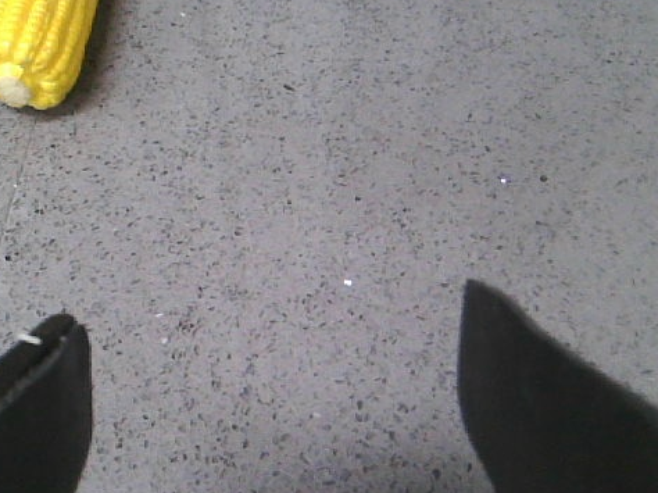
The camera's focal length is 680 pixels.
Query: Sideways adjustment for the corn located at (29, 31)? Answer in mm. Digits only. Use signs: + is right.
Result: -109
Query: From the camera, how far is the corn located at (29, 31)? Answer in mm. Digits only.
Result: 305
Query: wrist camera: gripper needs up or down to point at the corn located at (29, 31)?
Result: up
